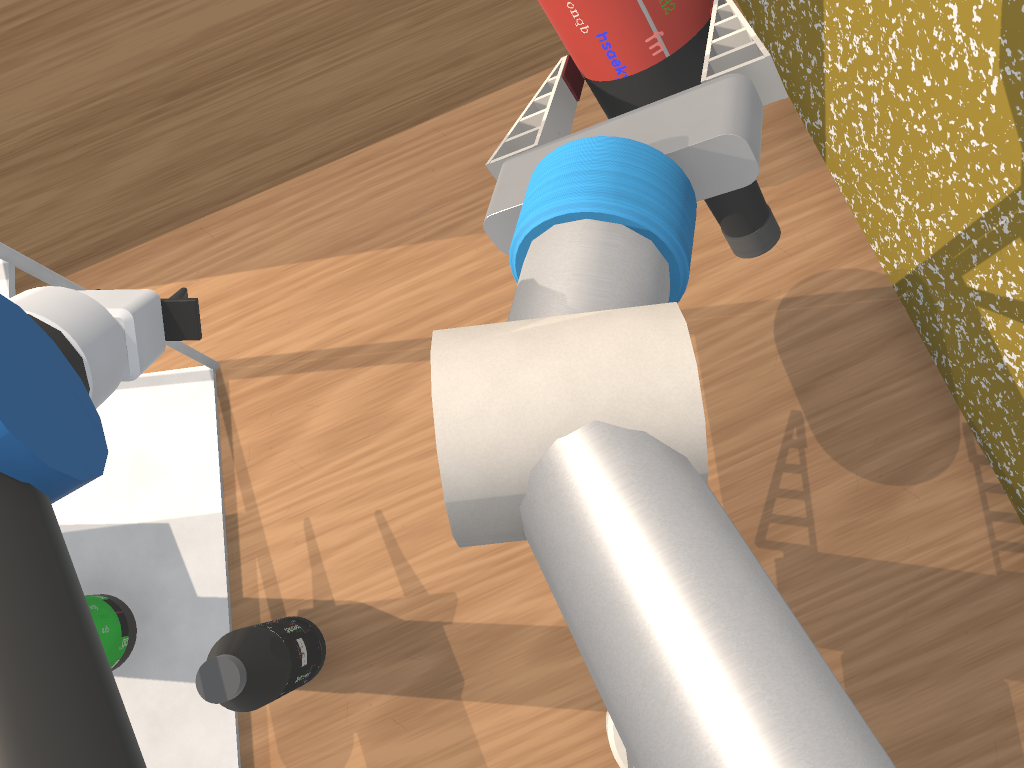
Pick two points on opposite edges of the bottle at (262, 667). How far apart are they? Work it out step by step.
Physical span ≈ 5.5 cm
Edges: (242, 628), (277, 697)
Apparent span = sqrt((277 - 242)^2 + (697 - 628)^2) = 77 px
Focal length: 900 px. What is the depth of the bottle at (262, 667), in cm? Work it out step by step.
Distance from the camera = focal length * physical span / apparent span = 900 * 5.5 / 77 = 64.3 cm
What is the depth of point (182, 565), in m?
0.78
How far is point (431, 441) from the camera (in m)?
0.79
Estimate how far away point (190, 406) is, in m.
0.80
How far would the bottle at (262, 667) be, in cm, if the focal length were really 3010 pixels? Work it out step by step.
Distance from the camera = focal length * physical span / apparent span = 3010 * 5.5 / 77 = 215.0 cm
